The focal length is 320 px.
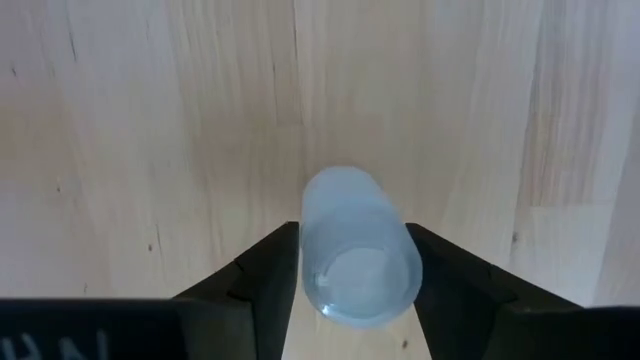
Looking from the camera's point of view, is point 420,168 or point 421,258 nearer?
point 421,258

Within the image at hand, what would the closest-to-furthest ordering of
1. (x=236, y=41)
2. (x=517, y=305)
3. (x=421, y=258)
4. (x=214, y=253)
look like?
(x=517, y=305)
(x=421, y=258)
(x=236, y=41)
(x=214, y=253)

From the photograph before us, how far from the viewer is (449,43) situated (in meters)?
0.12

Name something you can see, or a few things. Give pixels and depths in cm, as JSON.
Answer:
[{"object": "translucent white bottle", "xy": [355, 245], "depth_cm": 8.3}]

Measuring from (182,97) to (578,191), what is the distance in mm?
176

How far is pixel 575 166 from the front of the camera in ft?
0.47

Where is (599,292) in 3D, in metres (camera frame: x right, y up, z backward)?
(0.139, -0.055, -0.161)

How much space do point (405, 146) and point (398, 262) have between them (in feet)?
0.21

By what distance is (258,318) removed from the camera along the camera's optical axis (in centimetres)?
6.4

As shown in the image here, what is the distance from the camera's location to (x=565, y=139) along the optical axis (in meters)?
0.14

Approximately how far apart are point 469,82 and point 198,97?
108 mm

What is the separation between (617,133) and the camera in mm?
138

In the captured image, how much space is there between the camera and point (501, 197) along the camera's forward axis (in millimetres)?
144

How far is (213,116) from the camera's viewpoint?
0.420 feet

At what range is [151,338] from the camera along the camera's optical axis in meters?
0.04

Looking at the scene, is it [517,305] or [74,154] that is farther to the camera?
[74,154]

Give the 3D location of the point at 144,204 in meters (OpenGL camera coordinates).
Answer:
(-0.076, -0.009, -0.137)

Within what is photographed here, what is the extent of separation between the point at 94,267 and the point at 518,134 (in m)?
0.20
